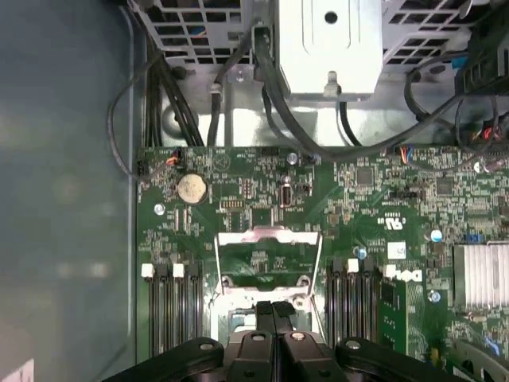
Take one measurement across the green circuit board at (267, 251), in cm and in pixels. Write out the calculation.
Physical span ~ 22.5 cm
Edges: (137, 247), (452, 259)
Span in pixels = sqrt((452 - 137)**2 + (259 - 247)**2) = 315 px
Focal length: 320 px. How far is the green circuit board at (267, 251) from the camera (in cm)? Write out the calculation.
Depth = focal length * physical span / span in pixels = 320 * 22.5 / 315 = 22.9 cm
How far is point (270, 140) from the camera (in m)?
0.239
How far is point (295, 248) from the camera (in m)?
0.224
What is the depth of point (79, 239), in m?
0.154
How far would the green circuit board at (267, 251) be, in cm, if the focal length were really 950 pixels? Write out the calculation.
Depth = focal length * physical span / span in pixels = 950 * 22.5 / 315 = 67.9 cm
